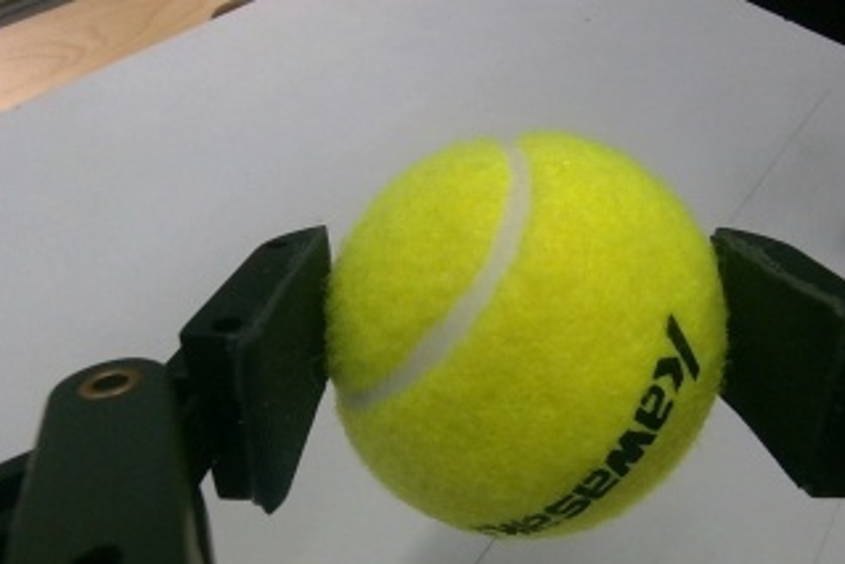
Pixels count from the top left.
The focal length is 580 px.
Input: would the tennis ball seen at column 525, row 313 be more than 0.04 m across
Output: yes
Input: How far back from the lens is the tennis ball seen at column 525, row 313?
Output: 0.078 m
